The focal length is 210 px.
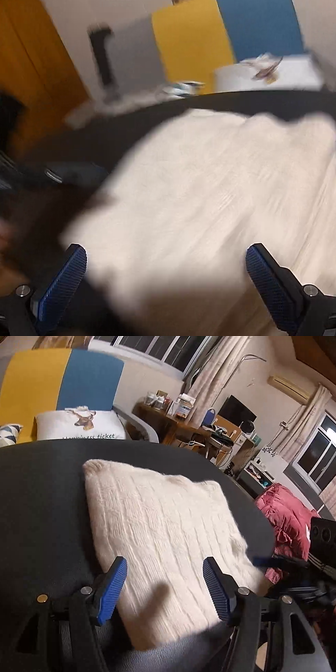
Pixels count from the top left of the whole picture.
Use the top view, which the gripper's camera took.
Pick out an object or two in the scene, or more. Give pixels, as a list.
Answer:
- sweater [219,205]

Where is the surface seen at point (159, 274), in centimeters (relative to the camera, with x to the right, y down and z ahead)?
(-0.6, 8.1, 14.7)

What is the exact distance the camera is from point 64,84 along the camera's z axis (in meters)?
1.47

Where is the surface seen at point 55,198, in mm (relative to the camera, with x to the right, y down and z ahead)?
(-153, 39, 258)

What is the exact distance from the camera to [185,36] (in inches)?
37.31

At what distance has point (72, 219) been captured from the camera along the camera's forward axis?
0.22 meters

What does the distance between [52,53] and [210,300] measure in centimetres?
180.1

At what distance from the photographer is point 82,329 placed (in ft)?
0.41

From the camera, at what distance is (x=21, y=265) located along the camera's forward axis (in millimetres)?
186

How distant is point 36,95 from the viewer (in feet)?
4.12

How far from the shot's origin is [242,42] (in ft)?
2.81

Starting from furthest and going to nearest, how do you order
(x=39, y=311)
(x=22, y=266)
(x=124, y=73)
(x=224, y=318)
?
1. (x=124, y=73)
2. (x=22, y=266)
3. (x=224, y=318)
4. (x=39, y=311)

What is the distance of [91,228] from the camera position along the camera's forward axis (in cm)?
20.3

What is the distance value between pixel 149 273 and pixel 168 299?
0.088ft

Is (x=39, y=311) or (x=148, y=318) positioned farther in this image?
(x=148, y=318)

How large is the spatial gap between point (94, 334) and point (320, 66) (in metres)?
1.00

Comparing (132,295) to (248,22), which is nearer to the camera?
(132,295)

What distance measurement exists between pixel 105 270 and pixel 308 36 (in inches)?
45.83
